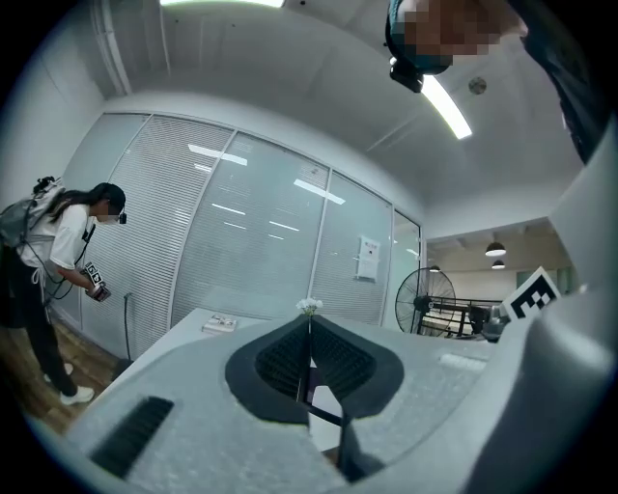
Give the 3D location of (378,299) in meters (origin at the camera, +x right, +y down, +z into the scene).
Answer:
(0.832, 0.665, 1.617)

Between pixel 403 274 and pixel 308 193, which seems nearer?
pixel 308 193

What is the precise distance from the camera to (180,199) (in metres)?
0.910

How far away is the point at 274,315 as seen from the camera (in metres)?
1.125

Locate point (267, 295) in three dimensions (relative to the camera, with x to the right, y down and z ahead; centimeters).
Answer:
(-33.9, 41.4, 112.6)

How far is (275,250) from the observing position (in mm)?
1197

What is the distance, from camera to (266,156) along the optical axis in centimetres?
125.5

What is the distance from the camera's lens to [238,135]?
1.158 m

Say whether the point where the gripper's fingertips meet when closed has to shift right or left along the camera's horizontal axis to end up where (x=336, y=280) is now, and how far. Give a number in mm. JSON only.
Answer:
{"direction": "right", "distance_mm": 258}

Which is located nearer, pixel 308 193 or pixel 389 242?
pixel 308 193

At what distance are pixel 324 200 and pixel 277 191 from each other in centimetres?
49.0

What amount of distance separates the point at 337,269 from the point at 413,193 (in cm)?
230.1

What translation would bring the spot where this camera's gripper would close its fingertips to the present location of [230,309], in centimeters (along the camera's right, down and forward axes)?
(-62.2, 44.5, 88.4)

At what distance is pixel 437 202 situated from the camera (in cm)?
231.1

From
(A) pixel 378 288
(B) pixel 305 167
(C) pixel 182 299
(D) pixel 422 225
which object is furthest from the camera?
(D) pixel 422 225

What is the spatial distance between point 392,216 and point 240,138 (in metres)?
2.103

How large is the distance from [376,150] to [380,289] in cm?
213.9

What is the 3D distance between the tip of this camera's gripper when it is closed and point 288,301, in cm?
117.2

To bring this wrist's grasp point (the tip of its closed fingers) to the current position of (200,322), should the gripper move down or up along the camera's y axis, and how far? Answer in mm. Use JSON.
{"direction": "down", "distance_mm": 413}

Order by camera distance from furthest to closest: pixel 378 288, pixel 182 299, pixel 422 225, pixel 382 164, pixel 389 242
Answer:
1. pixel 422 225
2. pixel 382 164
3. pixel 389 242
4. pixel 378 288
5. pixel 182 299

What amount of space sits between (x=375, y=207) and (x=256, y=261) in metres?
1.570

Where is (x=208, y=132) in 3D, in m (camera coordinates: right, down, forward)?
(-0.981, -1.090, 1.026)

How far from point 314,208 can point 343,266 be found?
0.651 meters

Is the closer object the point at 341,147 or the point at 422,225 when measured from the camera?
the point at 341,147

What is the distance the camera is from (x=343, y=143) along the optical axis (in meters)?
1.714

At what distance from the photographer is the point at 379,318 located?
1604mm

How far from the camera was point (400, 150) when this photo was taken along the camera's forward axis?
2.225 metres
